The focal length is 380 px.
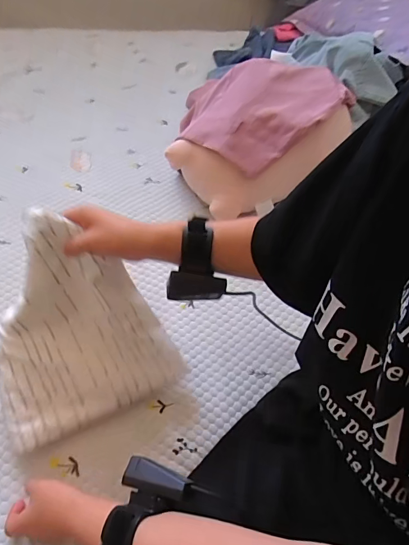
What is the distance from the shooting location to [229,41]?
1.211 m

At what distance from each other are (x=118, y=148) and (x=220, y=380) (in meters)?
0.588

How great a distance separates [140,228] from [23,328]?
21.3cm

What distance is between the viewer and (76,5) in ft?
5.566

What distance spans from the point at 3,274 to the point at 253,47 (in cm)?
95.5

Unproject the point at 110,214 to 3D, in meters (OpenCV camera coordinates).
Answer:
(-0.115, -0.066, 0.452)

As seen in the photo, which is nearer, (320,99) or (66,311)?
(66,311)

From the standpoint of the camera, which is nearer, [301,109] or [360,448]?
[360,448]

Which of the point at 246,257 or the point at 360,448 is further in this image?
the point at 246,257

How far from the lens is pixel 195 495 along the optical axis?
0.355 m

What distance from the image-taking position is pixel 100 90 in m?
1.023

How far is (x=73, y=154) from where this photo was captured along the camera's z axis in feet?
2.849

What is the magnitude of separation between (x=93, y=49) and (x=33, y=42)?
165 millimetres

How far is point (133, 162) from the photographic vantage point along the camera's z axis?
862 mm

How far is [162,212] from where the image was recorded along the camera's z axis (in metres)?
0.780

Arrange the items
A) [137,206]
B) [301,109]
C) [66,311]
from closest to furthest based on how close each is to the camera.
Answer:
[66,311] < [301,109] < [137,206]

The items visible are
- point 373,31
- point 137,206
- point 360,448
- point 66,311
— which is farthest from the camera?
point 373,31

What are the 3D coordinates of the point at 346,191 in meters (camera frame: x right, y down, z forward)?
(0.114, -0.064, 0.324)

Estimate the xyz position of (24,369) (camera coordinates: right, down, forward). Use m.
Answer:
(-0.246, 0.133, 0.490)

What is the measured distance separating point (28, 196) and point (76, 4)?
4.515 feet

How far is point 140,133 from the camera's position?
92.6 cm

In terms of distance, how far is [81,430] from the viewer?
0.502 m

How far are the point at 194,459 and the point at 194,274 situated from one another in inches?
10.55
